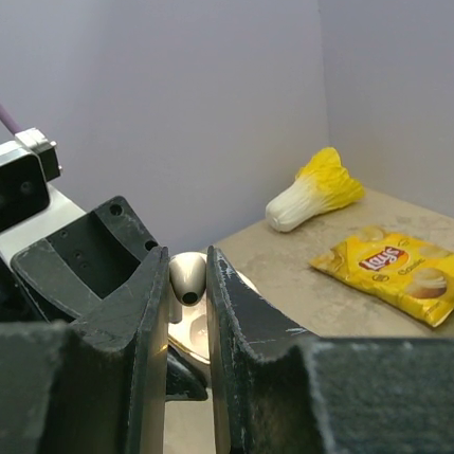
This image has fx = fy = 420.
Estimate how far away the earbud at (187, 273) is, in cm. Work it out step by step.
True size ≈ 1.8 cm
Edge pixels: (187, 252), (187, 305)
Apparent size = 305 − 252 = 53 px
Distance from the camera = focal length × true size ÷ apparent size = 420 × 1.8 ÷ 53 = 14.3 cm
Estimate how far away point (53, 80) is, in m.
0.69
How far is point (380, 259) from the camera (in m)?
0.69
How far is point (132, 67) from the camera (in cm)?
74.3
